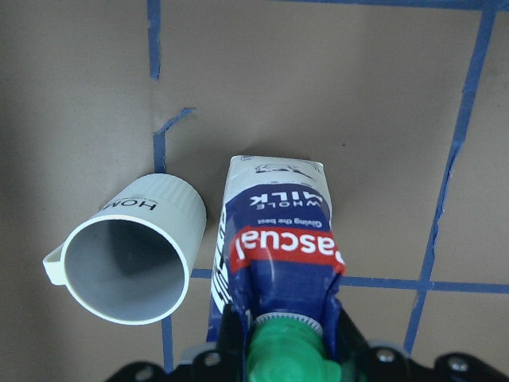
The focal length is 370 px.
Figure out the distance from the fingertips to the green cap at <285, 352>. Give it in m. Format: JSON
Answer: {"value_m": 0.026}
